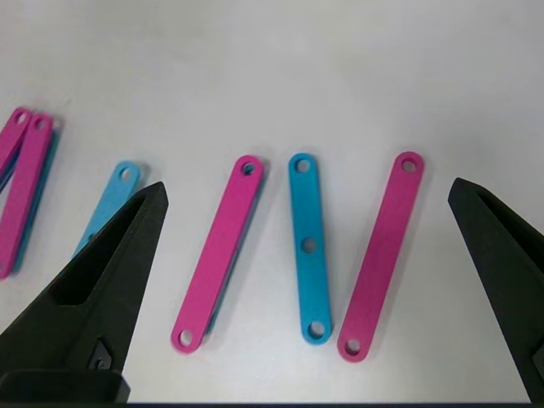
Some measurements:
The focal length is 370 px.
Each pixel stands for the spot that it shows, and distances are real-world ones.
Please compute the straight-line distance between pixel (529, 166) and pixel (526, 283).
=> The actual distance between pixel (529, 166) and pixel (526, 283) is close to 0.159 metres.
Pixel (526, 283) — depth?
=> As far as I can tell, pixel (526, 283) is 0.084 metres from the camera.
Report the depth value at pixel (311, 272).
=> The z-distance from the camera to pixel (311, 272) is 0.219 metres.
